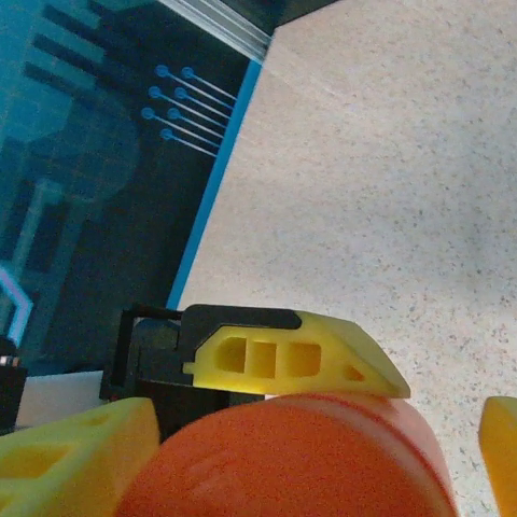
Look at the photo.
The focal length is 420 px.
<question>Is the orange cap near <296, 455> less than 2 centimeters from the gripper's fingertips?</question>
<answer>no</answer>
